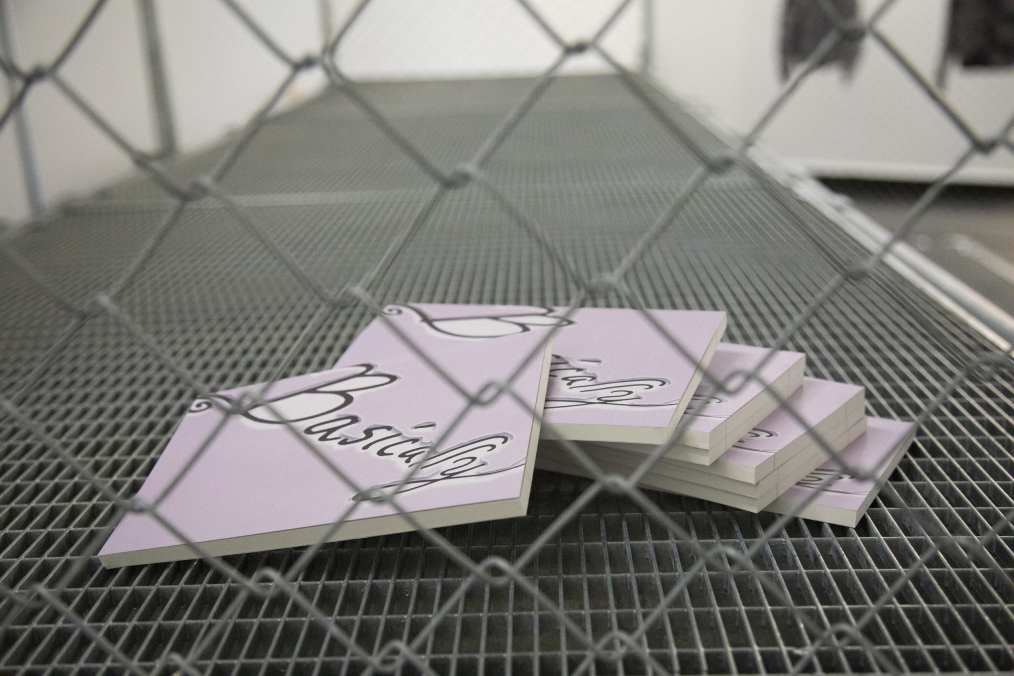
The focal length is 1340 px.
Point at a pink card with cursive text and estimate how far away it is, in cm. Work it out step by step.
Location: (342, 454)
Edge pixels: (105, 542), (540, 402)
Apparent size = sqrt((540 - 105)**2 + (542 - 402)**2) = 457 px
Physical size ~ 16.1 cm
Distance from the camera = focal length * physical size / apparent size = 1340 * 16.1 / 457 = 47.2 cm
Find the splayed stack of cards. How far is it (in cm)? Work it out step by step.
Location: (489, 437)
Edge pixels: (154, 467), (908, 424)
Apparent size = sqrt((908 - 154)**2 + (467 - 424)**2) = 755 px
Physical size ~ 26.9 cm
Distance from the camera = focal length * physical size / apparent size = 1340 * 26.9 / 755 = 47.7 cm
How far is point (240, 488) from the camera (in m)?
0.466
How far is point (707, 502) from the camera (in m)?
0.476
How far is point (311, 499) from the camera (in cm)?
45.3
